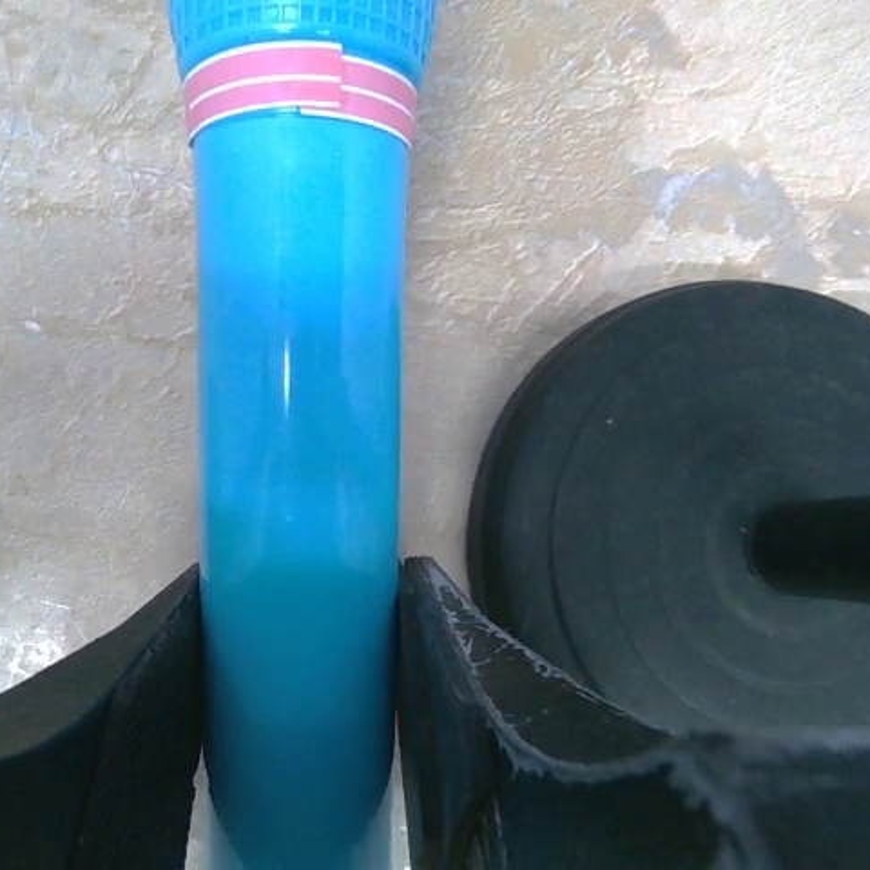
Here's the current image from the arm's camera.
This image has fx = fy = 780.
- The blue plastic toy microphone: nearer than 4.4 centimetres to the end effector's fingertips?
- No
- how far the black round-based holder at pixel x=763, y=548 from gripper fingers
Reply in plain English.
- Estimated at 8.2 centimetres.
